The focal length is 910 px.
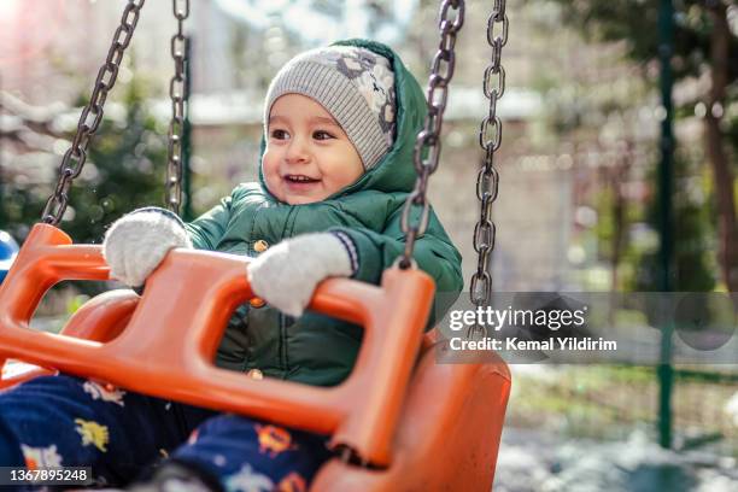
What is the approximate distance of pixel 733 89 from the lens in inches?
148

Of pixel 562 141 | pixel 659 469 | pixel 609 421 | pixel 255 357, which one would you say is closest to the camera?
pixel 255 357

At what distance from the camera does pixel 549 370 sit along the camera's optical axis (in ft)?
14.6

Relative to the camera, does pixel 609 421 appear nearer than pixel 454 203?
Yes

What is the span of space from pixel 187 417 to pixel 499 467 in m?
1.87

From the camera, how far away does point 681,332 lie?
3.10 m

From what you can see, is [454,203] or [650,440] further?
[454,203]

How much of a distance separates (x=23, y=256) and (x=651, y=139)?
332cm

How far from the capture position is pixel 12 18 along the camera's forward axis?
4.85 m

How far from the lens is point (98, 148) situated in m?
3.94

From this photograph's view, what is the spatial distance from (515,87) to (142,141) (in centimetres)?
199

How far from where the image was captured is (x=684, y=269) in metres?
3.73

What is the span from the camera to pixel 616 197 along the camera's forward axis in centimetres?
433

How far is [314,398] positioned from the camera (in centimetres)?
89

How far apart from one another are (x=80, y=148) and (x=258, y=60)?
12.3ft

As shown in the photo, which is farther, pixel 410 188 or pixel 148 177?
pixel 148 177

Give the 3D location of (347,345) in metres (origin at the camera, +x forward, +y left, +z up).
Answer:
(1.16, 0.03, -0.13)

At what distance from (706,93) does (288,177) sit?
2.96m

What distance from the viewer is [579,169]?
14.7 feet

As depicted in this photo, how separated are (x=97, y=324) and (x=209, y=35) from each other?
18.8ft

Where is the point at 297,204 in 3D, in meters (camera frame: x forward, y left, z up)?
(1.31, 0.10, 0.06)

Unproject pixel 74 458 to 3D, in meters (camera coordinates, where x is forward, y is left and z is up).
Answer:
(1.01, 0.33, -0.24)

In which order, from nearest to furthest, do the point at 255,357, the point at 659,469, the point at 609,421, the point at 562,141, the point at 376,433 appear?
1. the point at 376,433
2. the point at 255,357
3. the point at 659,469
4. the point at 609,421
5. the point at 562,141
